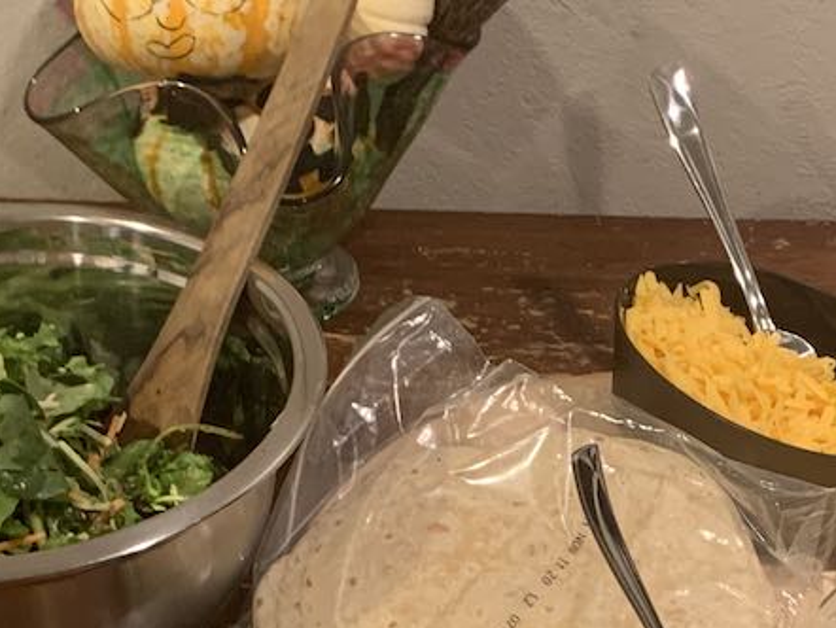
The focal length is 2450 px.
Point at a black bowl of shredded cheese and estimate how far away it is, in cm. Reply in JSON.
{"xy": [782, 388], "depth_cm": 102.8}
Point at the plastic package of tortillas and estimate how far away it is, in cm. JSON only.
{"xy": [498, 583], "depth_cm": 96.0}
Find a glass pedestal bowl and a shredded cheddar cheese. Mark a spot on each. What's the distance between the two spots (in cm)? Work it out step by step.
Glass pedestal bowl: at (218, 125), depth ≈ 104.3 cm
Shredded cheddar cheese: at (761, 375), depth ≈ 103.3 cm
Offset in the image plane ≈ 25.3 cm
Depth offset = 104.3 − 103.3 = 1.0 cm
Total distance = √(offset in the image plane² + depth offset²) = √(25.3² + 1.0²) = 25.3 cm
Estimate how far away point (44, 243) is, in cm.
103.0
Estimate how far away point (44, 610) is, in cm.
88.1
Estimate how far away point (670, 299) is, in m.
1.071
